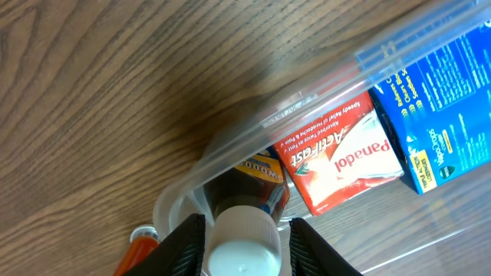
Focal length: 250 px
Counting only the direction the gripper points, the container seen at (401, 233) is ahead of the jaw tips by 10.2 cm.
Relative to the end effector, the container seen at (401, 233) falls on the right.
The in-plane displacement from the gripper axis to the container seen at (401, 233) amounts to 14.9 cm right and 11.3 cm down.
